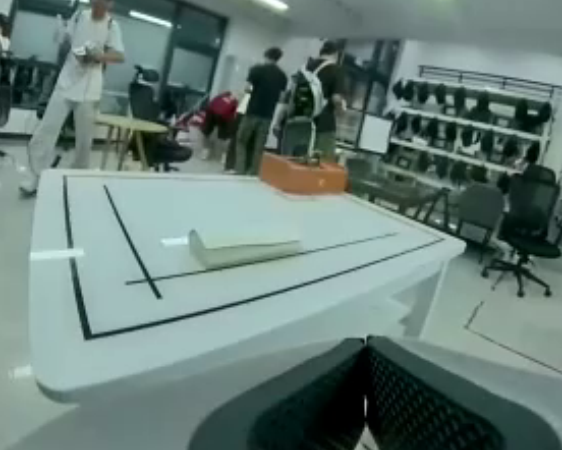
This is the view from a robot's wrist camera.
Q1. is pixel (406,279) nearer to camera compared to pixel (424,86)
Answer yes or no.
A1. Yes.

Q2. What's the range from the camera to pixel (538,361)?
A2. 1.34 m.

Q3. Could you work out the distance between pixel (406,19) and pixel (406,279)?
A3. 4.73 m.

Q4. Let me check the distance from pixel (538,361) to pixel (455,161).
A4. 2.40 m.

Q5. pixel (514,343) vs pixel (455,161), which is further away
A5. Pixel (455,161).

Q6. I want to know how far pixel (487,208) is from the camera.
A6. 2.46 m.

Q7. Quick check: how far is pixel (487,208) from pixel (424,86)?
A7. 1.72 m.

Q8. Give me the depth of pixel (406,19).
A8. 3.67 m.

